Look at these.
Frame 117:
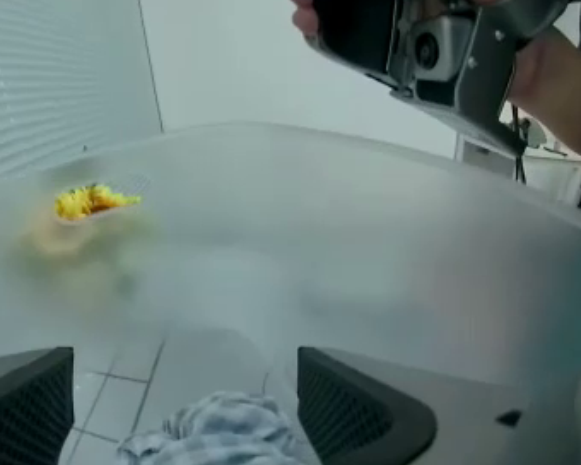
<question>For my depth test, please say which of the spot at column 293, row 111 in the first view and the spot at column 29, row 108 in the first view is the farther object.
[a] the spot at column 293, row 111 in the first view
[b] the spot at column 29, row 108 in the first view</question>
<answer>[a] the spot at column 293, row 111 in the first view</answer>
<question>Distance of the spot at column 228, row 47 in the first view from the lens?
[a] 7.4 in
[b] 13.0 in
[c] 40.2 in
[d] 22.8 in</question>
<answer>[c] 40.2 in</answer>
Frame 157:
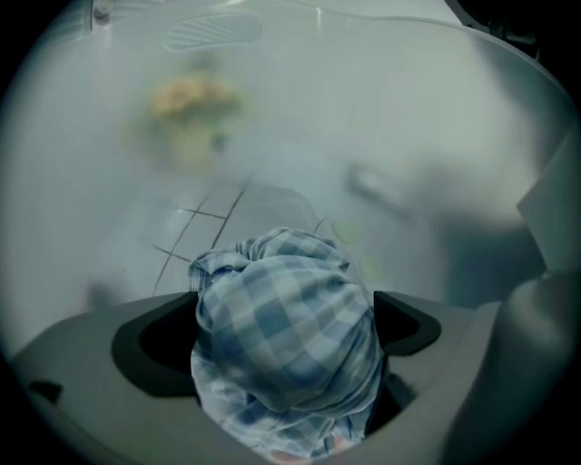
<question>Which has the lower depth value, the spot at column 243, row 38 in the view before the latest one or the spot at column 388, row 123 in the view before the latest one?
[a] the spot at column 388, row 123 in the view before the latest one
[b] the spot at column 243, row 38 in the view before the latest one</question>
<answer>[b] the spot at column 243, row 38 in the view before the latest one</answer>
